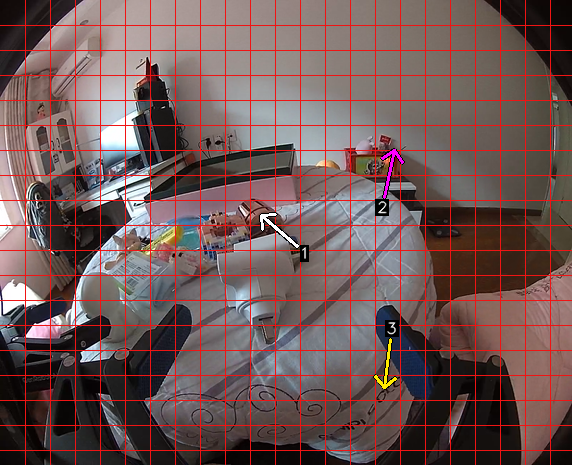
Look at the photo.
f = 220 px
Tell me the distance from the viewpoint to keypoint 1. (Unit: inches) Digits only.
9.4
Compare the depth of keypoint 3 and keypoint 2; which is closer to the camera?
keypoint 3
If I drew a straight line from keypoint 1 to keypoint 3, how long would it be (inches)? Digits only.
7.9
